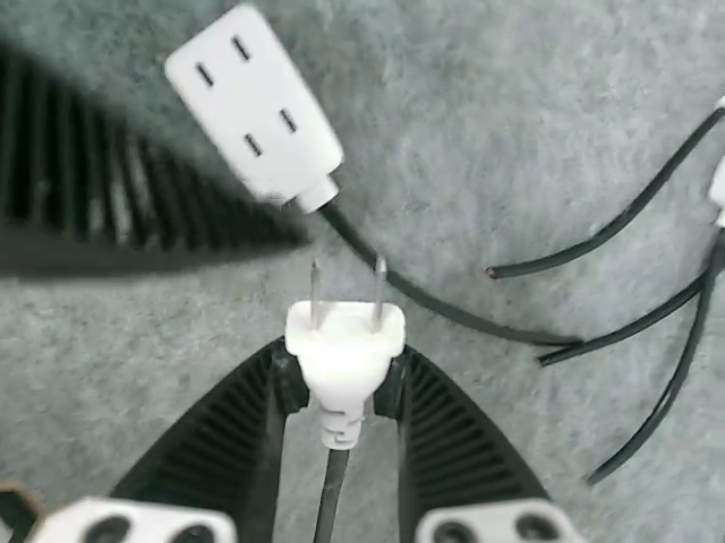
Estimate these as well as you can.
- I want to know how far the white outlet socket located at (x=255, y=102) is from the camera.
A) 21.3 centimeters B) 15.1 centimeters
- B)
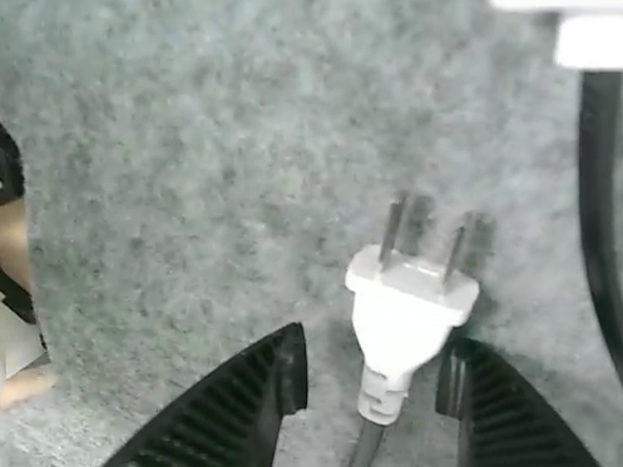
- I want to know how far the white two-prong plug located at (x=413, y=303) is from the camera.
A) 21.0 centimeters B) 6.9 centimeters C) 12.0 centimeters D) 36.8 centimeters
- C)
